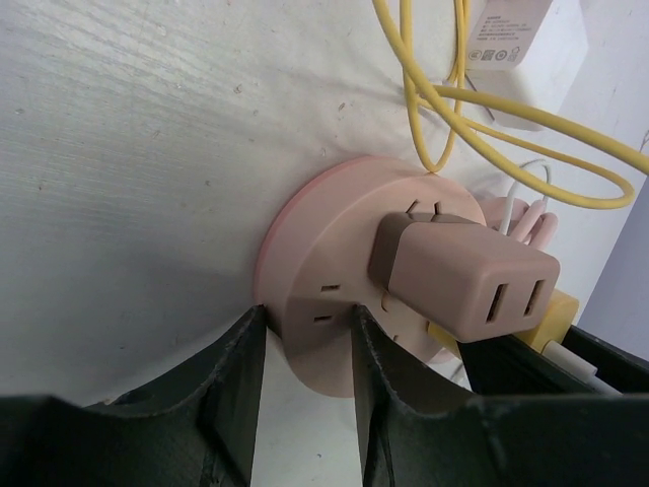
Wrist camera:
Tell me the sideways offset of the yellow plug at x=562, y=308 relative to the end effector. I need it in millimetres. The left-right offset of the yellow plug at x=562, y=308 with respect to the end effector is 91 mm to the right.
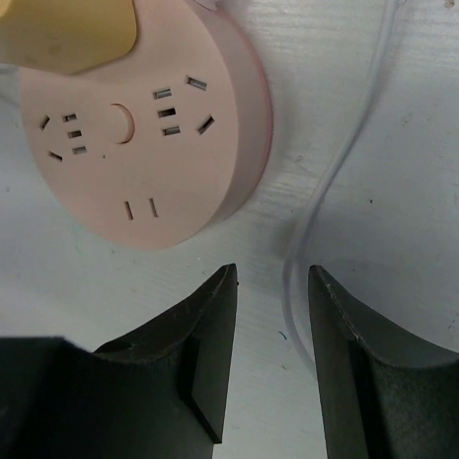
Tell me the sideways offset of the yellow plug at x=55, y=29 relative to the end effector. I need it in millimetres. The left-right offset of the yellow plug at x=55, y=29 with respect to the end effector is 58 mm to the left.
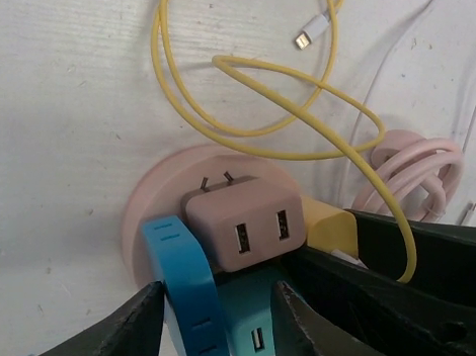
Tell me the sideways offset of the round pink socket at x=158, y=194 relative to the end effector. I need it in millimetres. The left-right offset of the round pink socket at x=158, y=194 with respect to the end effector is 29 mm to the left.
